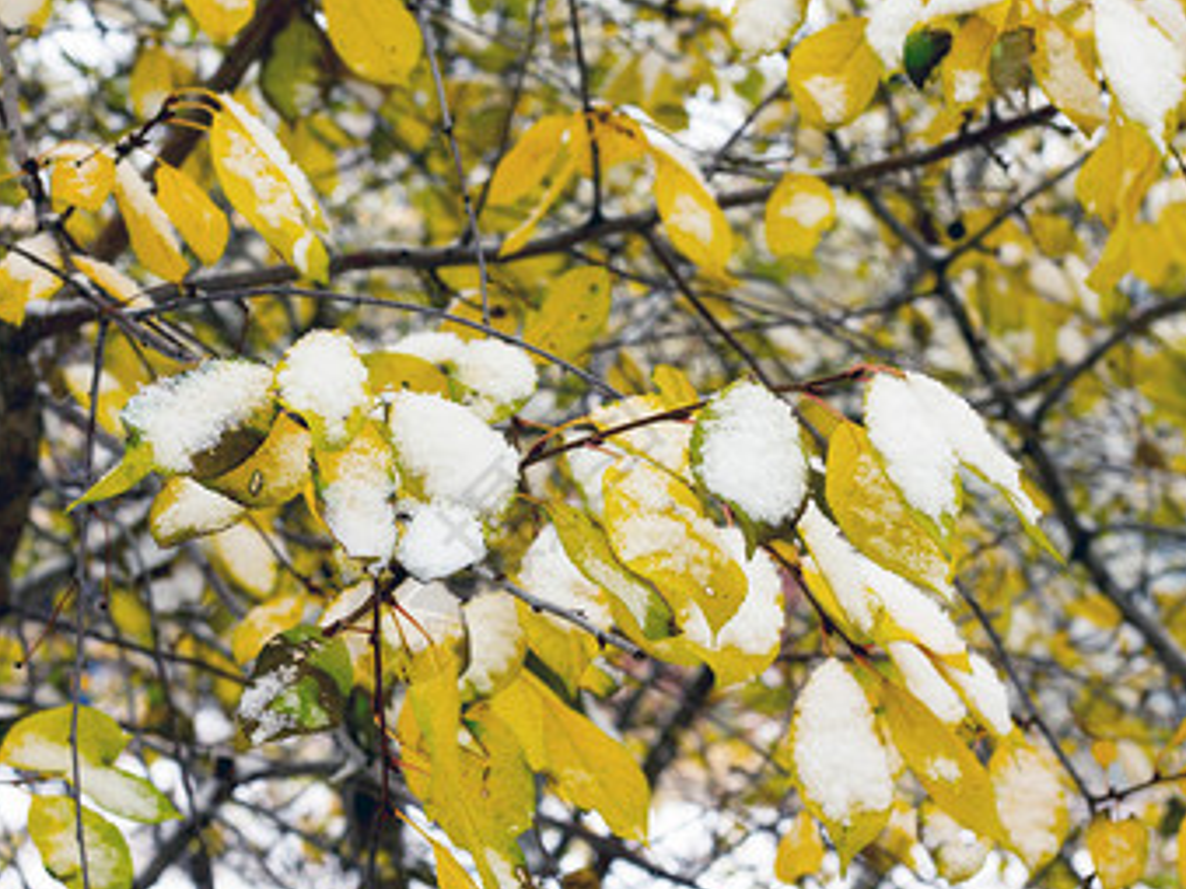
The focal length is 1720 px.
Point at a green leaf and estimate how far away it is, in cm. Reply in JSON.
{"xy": [68, 852], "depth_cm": 58.2}
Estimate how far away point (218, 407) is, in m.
0.483
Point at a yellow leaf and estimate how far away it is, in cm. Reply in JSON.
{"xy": [267, 187], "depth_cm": 56.1}
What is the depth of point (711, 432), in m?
0.477
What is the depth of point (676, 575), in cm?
48.5
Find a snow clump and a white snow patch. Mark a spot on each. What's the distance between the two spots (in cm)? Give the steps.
Snow clump: pixel (197, 411), depth ≈ 48.2 cm
White snow patch: pixel (935, 446), depth ≈ 47.9 cm
Difference across the image ≈ 20.6 cm
Depth difference = 48.2 - 47.9 = 0.3 cm
Total distance = √(difference across the image² + depth difference²) = √(20.6² + 0.3²) = 20.6 cm
